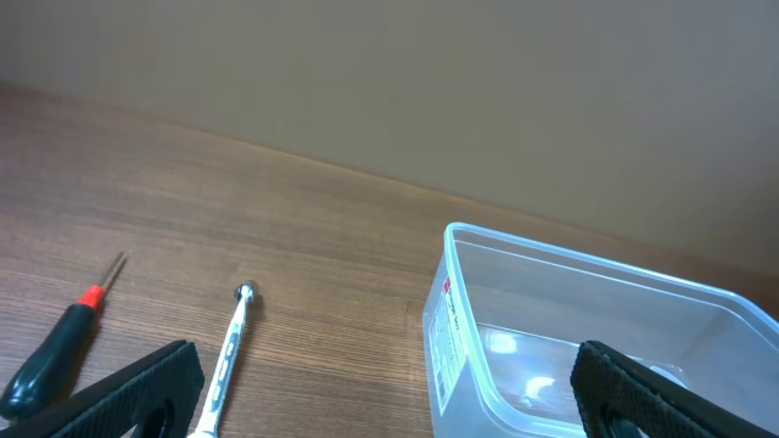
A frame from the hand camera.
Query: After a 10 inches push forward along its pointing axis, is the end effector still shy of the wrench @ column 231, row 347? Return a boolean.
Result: false
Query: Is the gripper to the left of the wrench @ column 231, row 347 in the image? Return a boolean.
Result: false
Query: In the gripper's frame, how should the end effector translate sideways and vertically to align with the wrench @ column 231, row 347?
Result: 4.3 inches to the left / 4.9 inches down
